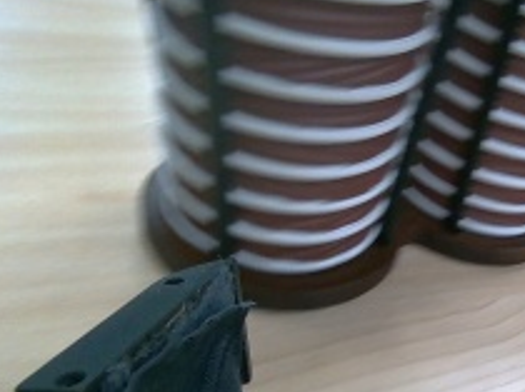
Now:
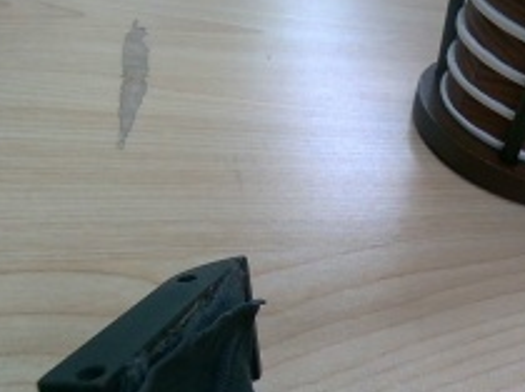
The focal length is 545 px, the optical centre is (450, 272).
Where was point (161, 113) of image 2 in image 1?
out of view
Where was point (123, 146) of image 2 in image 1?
out of view
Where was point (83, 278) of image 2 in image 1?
out of view
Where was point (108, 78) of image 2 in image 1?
out of view
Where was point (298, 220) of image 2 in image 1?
out of view
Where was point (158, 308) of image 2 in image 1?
on the gripper
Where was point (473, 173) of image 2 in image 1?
hidden
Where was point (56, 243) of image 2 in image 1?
out of view
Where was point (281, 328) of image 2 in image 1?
out of view
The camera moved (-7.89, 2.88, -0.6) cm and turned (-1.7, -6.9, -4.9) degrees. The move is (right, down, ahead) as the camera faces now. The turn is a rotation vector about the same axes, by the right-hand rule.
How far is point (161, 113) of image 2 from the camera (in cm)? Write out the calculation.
Match in image 1: out of view, so can't triangulate
Estimated depth ≈ 19.9 cm
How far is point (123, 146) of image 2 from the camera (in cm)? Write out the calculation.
Match in image 1: out of view, so can't triangulate
Estimated depth ≈ 18.2 cm
